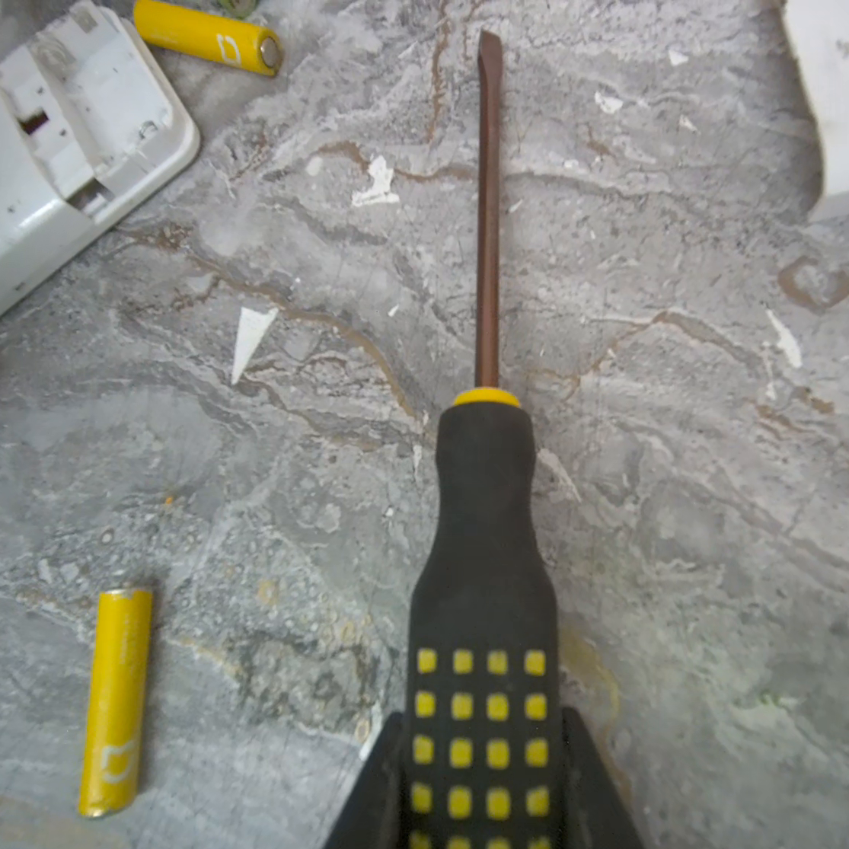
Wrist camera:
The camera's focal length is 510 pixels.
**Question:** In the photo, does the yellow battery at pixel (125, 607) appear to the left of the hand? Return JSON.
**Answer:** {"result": true}

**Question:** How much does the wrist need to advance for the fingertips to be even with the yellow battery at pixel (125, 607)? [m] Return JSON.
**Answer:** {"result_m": 0.025}

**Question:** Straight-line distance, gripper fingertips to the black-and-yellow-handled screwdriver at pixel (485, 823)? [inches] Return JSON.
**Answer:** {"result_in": 1.2}

